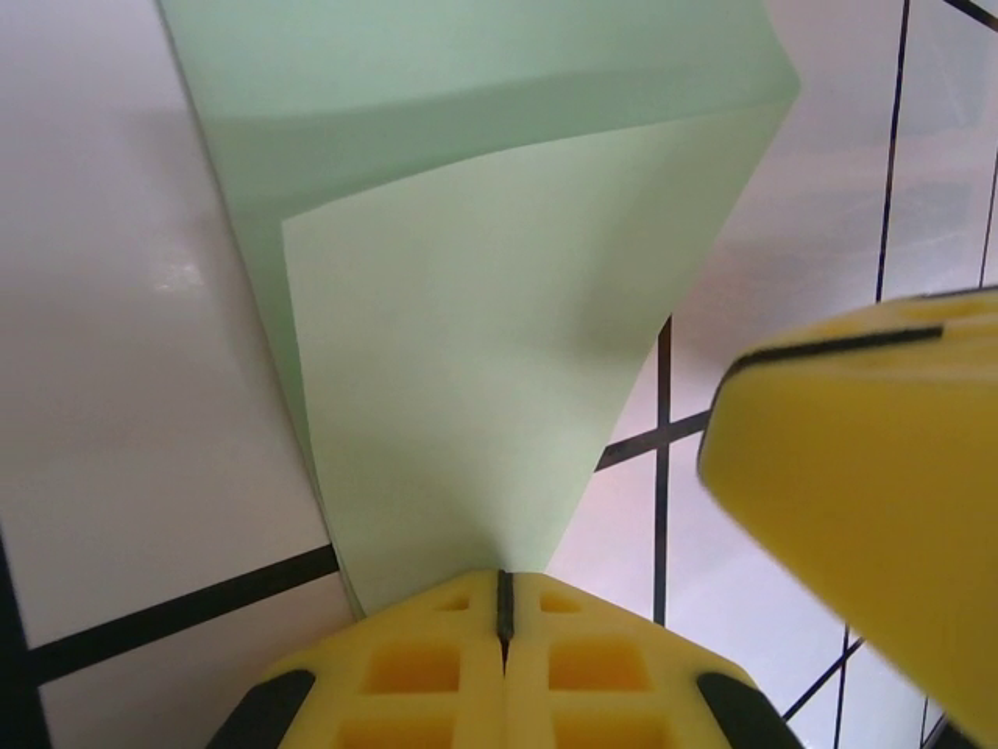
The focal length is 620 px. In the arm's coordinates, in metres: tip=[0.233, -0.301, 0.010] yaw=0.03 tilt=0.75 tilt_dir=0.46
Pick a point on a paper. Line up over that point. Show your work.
Paper: pixel (468, 359)
Spot straight below the gripper: (493, 595)
Gap right in the picture ≈ -0.005 m
Gap up in the picture ≈ 0.037 m
Picture right, in the arm's axes = (cos(yaw), sin(yaw)) = (cos(0.03), sin(0.03)) = (1.000, 0.030)
Picture up, in the arm's axes = (-sin(yaw), cos(yaw)) = (-0.030, 1.000)
Move = gap right * picture right + gap up * picture up = -0.005 * (1.000, 0.030) + 0.037 * (-0.030, 1.000) = (-0.006, 0.037) m
Target = tip + move = (0.233, -0.301) + (-0.006, 0.037) = (0.227, -0.264) m
Length of the move = sqrt((-0.006)^2 + 0.037^2) = 0.037 m
Lined up before the move (within 0.02 m)? 0.037 >= 0.02, so no
